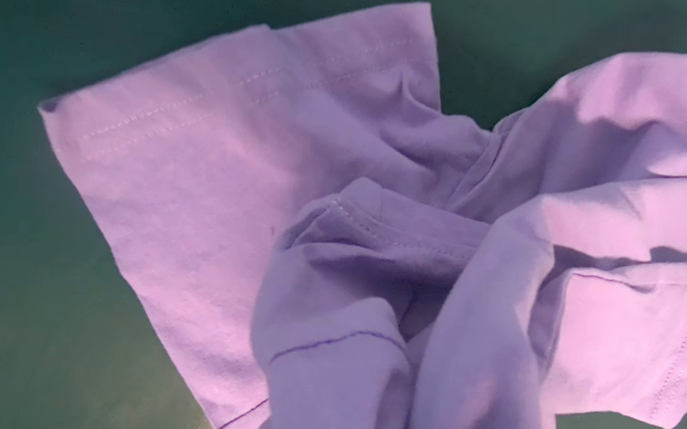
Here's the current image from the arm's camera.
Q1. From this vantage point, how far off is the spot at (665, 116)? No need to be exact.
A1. About 18 centimeters from the camera.

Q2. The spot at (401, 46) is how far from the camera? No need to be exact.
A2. Around 19 centimeters.

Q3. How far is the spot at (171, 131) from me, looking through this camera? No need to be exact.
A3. Estimated at 19 centimeters.

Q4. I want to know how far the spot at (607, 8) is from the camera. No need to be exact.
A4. The spot at (607, 8) sits about 19 centimeters away.

